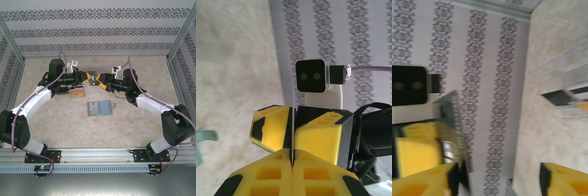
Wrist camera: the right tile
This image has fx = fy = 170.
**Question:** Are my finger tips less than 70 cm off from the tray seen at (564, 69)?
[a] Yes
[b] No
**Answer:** a

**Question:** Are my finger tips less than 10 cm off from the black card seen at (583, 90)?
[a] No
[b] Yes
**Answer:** a

